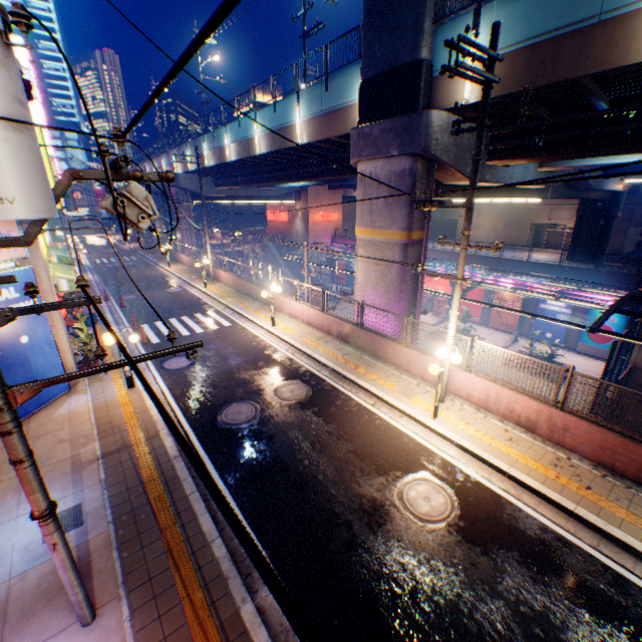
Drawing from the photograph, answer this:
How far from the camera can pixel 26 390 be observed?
383cm

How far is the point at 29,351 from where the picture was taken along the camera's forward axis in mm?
9859

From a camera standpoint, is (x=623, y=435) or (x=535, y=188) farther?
(x=535, y=188)

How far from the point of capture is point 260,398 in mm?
11281

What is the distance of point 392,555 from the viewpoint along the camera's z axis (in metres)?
6.27

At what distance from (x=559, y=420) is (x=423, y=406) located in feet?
11.6

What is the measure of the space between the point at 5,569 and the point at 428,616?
7583mm

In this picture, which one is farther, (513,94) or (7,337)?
(513,94)

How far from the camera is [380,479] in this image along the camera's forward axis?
7.96 meters

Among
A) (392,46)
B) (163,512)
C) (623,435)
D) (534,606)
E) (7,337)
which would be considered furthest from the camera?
(392,46)

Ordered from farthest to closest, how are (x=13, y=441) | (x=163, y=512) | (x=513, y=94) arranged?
1. (x=513, y=94)
2. (x=163, y=512)
3. (x=13, y=441)

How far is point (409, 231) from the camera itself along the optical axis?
13016mm

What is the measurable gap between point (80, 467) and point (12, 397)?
5.71m

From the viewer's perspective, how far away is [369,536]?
6625 mm

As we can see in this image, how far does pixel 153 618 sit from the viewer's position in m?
5.16

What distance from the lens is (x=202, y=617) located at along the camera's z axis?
516 cm

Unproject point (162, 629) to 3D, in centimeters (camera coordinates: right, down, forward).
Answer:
(-249, 482, 502)

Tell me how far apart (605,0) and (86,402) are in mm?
18387

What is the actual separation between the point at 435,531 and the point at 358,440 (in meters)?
3.02

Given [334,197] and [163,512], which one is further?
[334,197]

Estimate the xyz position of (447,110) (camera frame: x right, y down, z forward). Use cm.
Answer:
(457, -757, 1157)

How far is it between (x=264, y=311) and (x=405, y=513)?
47.4ft

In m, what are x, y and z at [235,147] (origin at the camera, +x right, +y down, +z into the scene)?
(-6.55, -13.22, 24.52)
